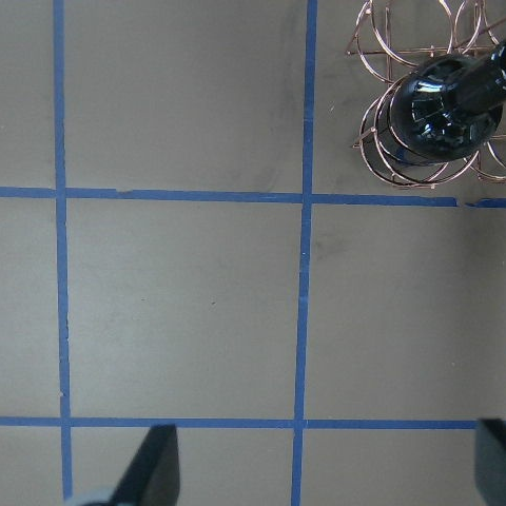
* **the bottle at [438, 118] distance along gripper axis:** 16.8 cm
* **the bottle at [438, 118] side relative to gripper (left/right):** right
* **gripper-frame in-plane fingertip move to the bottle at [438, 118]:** right: 8.5 cm and up: 13.1 cm
